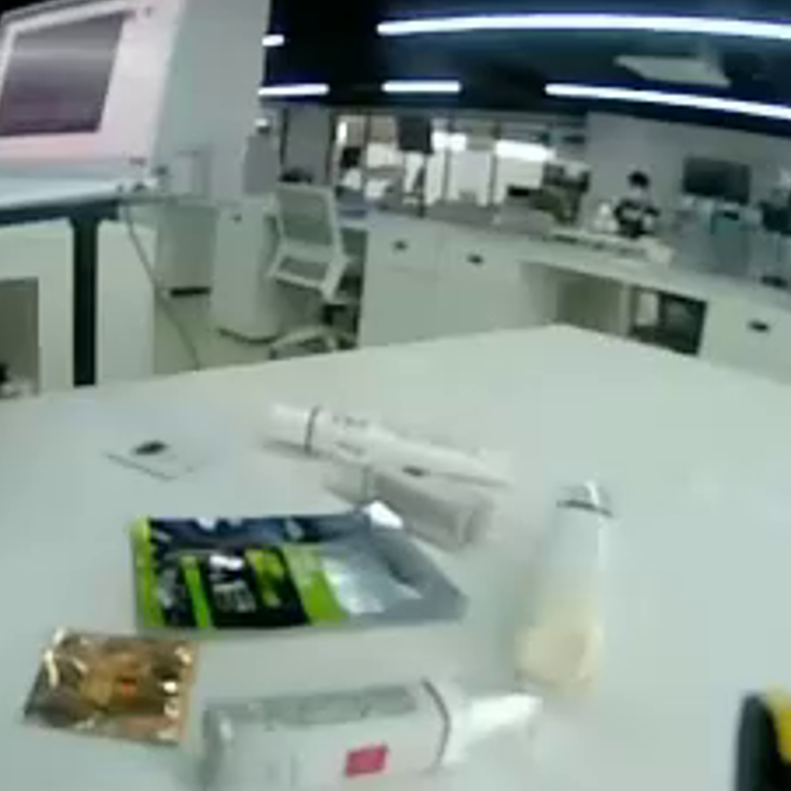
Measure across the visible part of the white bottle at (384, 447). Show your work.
Physical size ≈ 18.0 cm
Opposite edges: (272, 419), (510, 479)
Apparent size = √((510 − 272)² + (479 − 419)²) = 245 px
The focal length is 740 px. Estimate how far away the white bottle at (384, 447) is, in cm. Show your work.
Depth = focal length × physical size / apparent size = 740 × 18.0 / 245 = 54.4 cm
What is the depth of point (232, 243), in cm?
401.9
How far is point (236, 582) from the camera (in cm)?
35.5
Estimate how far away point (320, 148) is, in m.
5.155
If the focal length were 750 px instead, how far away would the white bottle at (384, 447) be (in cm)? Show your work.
Depth = focal length × physical size / apparent size = 750 × 18.0 / 245 = 55.1 cm
